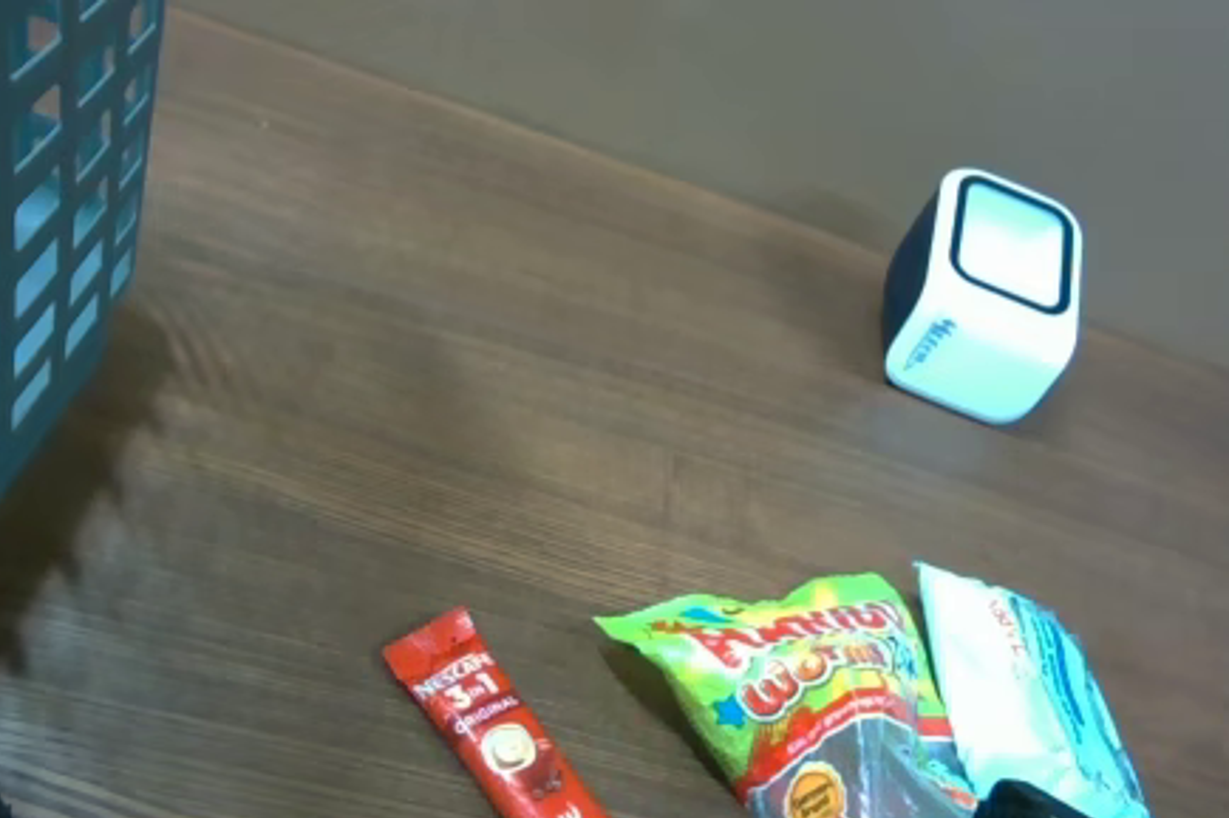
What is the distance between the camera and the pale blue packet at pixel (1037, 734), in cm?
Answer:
32.6 cm
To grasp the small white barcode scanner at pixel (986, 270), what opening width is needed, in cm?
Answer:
10.9 cm
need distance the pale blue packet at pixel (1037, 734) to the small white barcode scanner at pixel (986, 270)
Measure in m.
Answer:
0.280 m
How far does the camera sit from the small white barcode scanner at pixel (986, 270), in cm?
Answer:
49.6 cm
